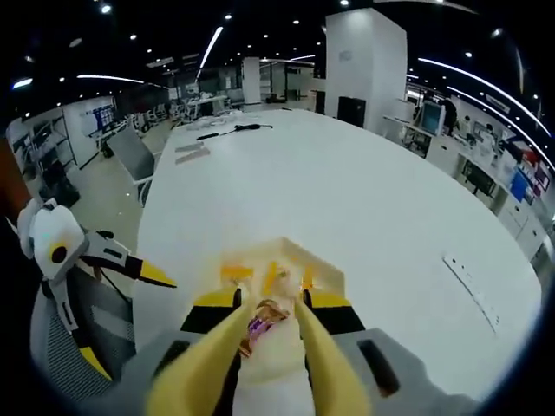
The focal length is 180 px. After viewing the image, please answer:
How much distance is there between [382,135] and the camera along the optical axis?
7.806 feet

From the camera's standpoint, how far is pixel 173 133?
1.087 m

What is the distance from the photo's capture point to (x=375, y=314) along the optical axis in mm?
209

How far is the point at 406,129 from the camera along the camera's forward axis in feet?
6.716

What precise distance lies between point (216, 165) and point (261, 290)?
1.558 feet

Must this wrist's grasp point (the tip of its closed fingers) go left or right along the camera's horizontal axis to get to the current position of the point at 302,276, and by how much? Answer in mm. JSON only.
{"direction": "right", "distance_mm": 28}

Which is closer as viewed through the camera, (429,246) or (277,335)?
(277,335)

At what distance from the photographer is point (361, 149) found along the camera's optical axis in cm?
70.6

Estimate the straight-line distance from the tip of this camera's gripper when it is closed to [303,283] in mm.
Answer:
121

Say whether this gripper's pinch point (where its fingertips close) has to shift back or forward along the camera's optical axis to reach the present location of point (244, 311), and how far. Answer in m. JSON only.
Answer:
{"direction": "back", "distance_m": 0.046}

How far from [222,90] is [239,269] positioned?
6.667 metres

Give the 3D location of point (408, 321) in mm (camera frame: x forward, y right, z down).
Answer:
(185, 208, 173)

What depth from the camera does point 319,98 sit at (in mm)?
2959

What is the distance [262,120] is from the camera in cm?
113.8

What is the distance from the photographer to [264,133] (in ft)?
2.827

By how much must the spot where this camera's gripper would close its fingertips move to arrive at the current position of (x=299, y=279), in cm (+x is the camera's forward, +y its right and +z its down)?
(11.1, 2.3, 4.0)

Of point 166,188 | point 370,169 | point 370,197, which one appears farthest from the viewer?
point 370,169

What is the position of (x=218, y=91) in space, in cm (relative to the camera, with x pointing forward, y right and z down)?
(510.5, -189.8, -407.6)

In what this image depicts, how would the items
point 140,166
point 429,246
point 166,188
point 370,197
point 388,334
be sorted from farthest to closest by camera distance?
1. point 140,166
2. point 166,188
3. point 370,197
4. point 429,246
5. point 388,334

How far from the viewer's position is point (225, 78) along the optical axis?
495.3 centimetres

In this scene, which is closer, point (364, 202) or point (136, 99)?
point (364, 202)

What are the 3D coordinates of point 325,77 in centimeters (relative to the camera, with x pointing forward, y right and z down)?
(259.4, 93.3, -241.9)

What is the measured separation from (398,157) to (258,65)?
20.786ft

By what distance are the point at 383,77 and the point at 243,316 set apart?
314.0cm

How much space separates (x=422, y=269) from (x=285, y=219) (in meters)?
0.305

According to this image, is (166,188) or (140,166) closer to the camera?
(166,188)

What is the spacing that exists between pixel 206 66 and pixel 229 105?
203.7 centimetres
